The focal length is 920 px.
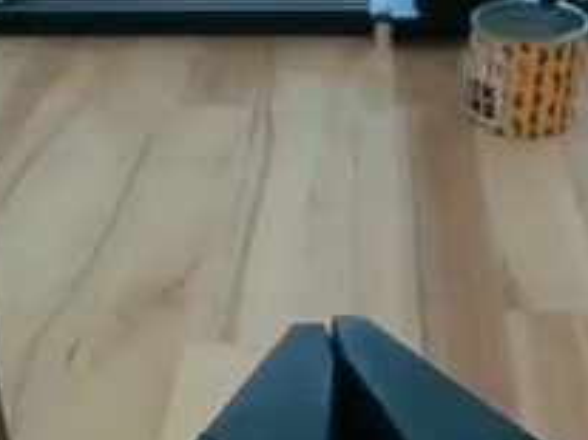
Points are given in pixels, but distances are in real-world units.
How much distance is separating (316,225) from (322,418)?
0.38 m

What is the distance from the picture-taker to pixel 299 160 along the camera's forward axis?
504mm

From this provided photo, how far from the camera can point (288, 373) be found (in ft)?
0.29

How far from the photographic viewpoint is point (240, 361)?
37.2cm

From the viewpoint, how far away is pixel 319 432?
76mm

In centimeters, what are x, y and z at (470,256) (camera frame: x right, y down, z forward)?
(8.0, 1.7, 42.9)

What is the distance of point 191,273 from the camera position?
0.42m

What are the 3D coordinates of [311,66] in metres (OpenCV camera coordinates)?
(0.010, -0.102, 0.608)

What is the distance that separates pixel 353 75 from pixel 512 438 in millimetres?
531

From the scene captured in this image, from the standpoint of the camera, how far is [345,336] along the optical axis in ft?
0.33

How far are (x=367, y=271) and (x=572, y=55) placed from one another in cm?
17.9

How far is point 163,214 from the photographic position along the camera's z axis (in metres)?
0.46

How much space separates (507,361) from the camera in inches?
14.59

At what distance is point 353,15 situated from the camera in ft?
2.11

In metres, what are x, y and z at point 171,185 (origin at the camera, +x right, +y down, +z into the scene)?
(-0.066, -0.018, 0.486)

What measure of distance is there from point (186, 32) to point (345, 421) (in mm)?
594
